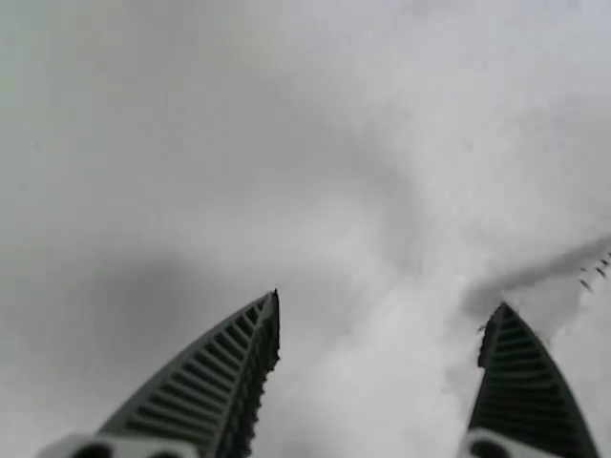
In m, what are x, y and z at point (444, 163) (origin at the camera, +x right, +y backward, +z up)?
(0.049, -0.153, 0.024)

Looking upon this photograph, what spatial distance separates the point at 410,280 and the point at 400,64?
0.076 meters

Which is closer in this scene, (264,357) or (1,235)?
(264,357)

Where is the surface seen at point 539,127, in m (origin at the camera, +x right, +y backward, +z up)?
(0.081, -0.151, 0.036)

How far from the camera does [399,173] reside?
0.153m

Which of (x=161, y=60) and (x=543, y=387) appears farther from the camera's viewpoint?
(x=161, y=60)

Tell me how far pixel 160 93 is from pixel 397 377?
133mm

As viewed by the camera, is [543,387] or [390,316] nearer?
[543,387]

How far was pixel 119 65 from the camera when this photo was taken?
0.495 ft

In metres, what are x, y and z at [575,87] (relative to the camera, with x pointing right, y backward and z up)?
(0.093, -0.149, 0.050)

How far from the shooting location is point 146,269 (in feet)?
0.518

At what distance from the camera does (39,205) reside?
0.512 feet

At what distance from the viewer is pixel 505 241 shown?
15.5cm

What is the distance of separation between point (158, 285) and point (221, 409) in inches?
3.24

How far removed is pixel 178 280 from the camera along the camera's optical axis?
0.519 feet

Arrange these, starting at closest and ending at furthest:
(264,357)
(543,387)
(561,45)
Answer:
(543,387) → (264,357) → (561,45)

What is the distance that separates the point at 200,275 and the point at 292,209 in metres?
0.042

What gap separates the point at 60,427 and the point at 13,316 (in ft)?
0.151

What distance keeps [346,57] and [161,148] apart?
0.072 metres

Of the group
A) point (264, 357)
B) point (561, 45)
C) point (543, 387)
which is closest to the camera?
point (543, 387)

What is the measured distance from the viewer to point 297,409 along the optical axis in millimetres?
163

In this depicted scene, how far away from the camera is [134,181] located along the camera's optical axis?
0.155m

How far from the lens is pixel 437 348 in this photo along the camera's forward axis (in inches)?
6.28
